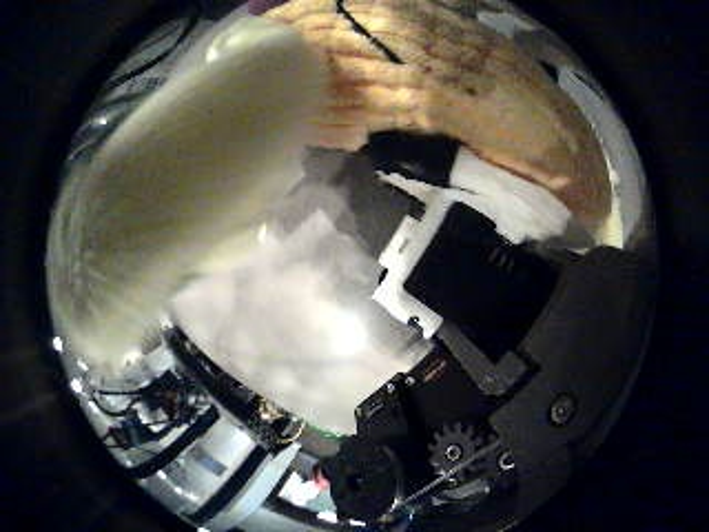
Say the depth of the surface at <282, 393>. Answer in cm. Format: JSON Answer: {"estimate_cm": 18.7}
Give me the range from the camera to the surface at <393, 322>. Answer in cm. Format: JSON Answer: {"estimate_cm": 10.0}
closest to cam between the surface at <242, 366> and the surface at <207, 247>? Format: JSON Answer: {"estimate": "surface at <207, 247>"}
